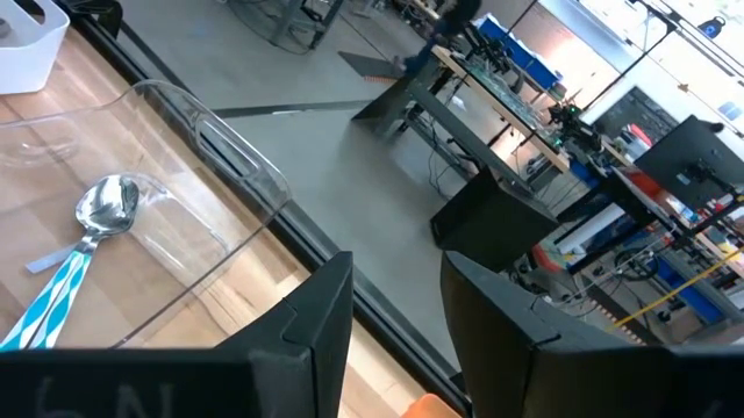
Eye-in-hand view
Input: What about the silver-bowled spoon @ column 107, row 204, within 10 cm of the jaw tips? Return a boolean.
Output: False
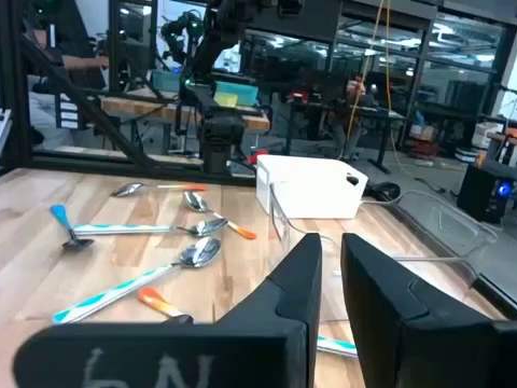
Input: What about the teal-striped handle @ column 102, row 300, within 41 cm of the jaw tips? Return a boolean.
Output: True
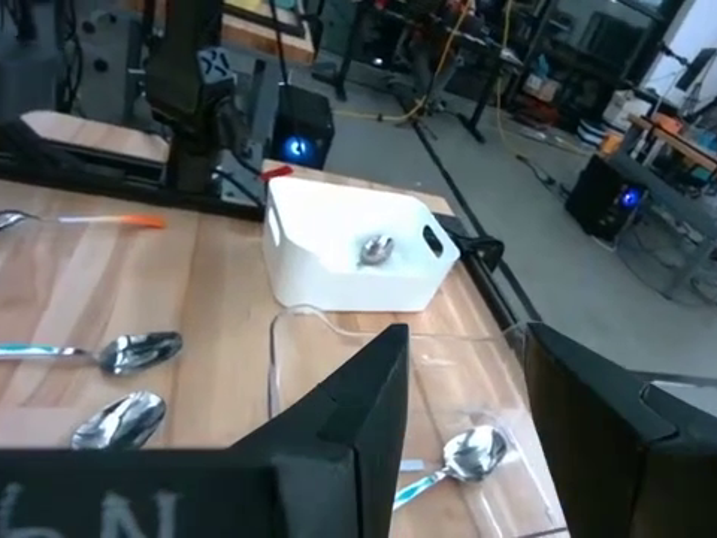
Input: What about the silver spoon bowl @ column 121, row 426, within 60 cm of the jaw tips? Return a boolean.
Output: True
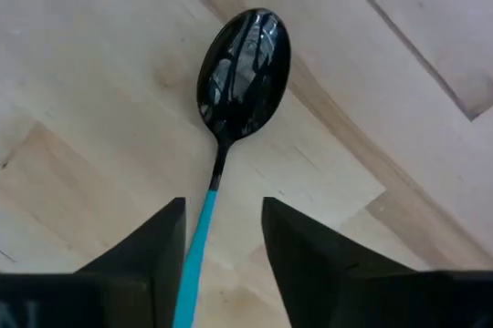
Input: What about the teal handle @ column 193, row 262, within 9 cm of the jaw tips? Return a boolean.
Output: True
